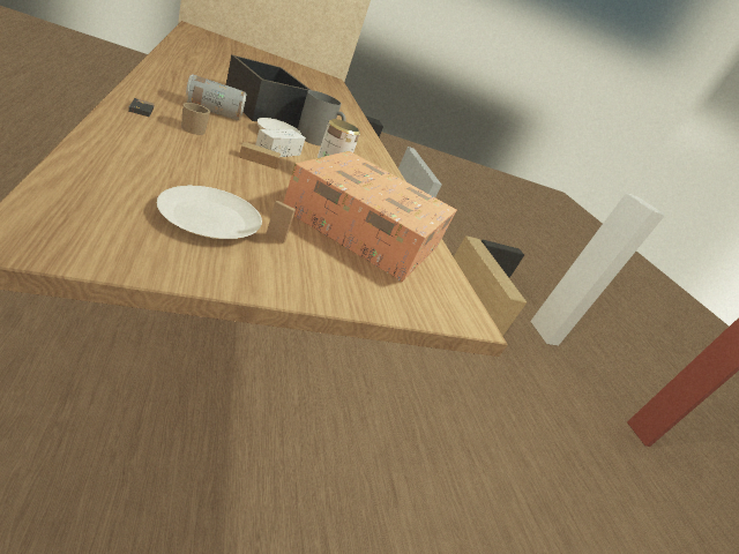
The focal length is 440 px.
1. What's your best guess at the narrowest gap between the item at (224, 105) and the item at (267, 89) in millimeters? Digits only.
21
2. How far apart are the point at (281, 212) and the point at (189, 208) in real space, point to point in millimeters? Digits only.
135
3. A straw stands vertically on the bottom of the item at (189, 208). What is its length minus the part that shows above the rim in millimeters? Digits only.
13
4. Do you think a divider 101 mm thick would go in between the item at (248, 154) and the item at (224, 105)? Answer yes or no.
yes
